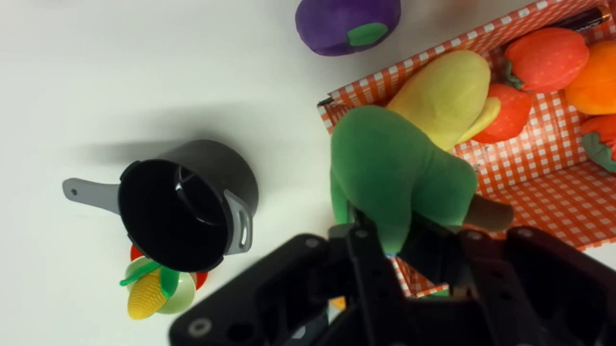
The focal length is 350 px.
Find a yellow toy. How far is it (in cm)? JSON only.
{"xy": [445, 96], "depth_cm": 23.5}
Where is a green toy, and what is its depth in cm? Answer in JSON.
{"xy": [385, 164], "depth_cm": 14.7}
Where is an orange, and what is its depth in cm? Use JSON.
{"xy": [596, 77], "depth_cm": 27.1}
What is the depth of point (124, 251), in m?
0.45
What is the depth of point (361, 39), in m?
0.28
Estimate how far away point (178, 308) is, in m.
0.41
